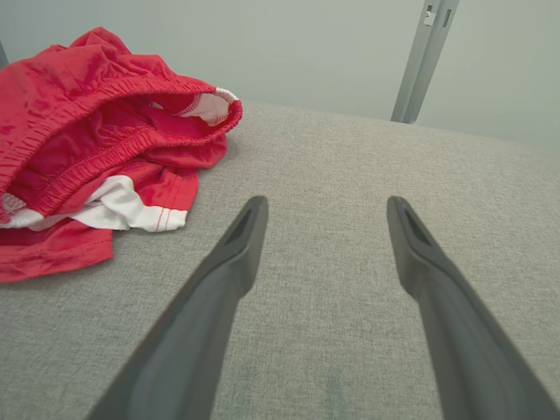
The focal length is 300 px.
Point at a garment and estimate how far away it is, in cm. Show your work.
Location: (67, 149)
Edge pixels: (33, 56), (112, 239)
Size in pixels = sqrt((112 - 33)^2 + (239 - 56)^2) = 199 px
Physical size: about 12.8 cm
Depth = focal length * physical size / size in pixels = 300 * 12.8 / 199 = 19.3 cm
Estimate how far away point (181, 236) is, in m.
0.207
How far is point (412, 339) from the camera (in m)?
0.175
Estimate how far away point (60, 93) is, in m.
0.187
